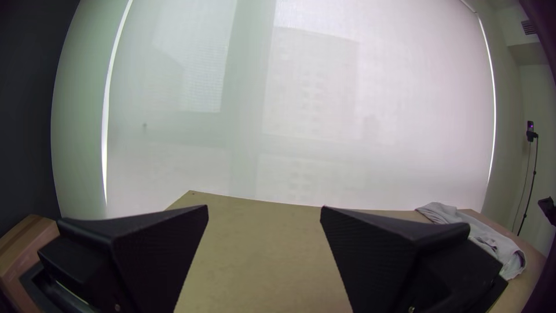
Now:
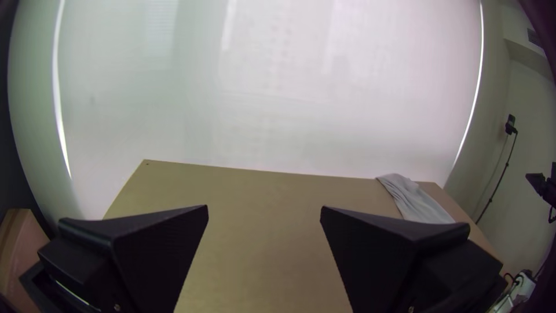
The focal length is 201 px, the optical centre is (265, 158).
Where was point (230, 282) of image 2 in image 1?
[279, 293]
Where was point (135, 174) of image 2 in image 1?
[179, 200]
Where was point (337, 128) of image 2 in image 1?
[375, 162]
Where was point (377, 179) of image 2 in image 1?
[416, 210]
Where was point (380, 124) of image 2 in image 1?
[413, 155]
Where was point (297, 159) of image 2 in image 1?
[339, 194]
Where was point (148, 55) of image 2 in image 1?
[199, 92]
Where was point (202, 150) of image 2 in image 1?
[247, 186]
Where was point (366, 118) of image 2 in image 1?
[399, 150]
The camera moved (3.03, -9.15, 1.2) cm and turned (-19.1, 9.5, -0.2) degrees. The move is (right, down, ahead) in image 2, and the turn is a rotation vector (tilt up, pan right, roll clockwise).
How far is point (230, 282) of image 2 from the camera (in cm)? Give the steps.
In image 1: (279, 293)
Lens distortion: too large to triangulate
Estimated depth ≈ 26.2 cm
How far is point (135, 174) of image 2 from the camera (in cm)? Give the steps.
In image 1: (179, 200)
Lens distortion: too large to triangulate
Estimated depth ≈ 45.0 cm
